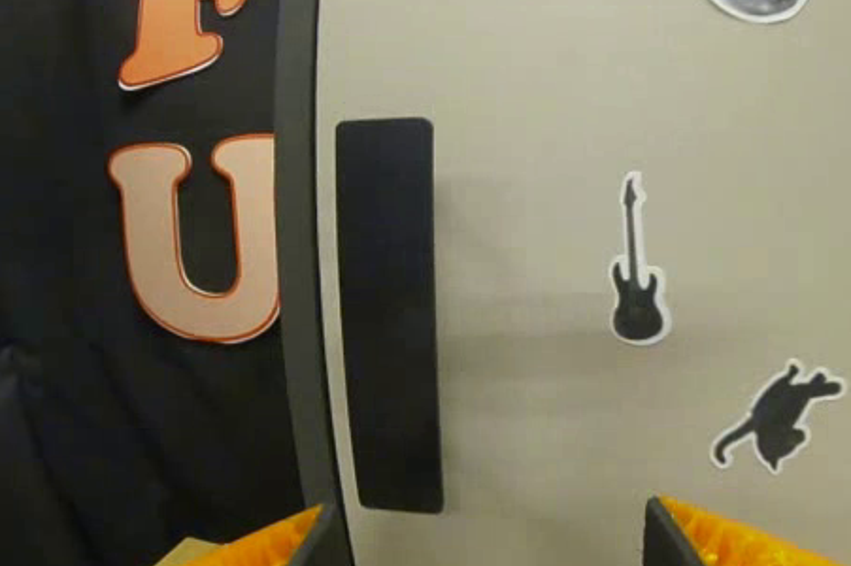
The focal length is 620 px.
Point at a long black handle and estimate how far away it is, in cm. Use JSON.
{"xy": [387, 314], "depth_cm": 17.2}
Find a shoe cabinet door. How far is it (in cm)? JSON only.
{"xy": [712, 214], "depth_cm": 19.1}
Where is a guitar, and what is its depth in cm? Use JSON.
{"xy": [631, 280], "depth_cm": 19.7}
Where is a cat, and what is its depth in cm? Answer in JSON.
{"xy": [778, 416], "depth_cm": 19.7}
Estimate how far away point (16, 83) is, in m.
0.713
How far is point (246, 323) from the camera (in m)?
0.706
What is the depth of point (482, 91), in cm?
19.4
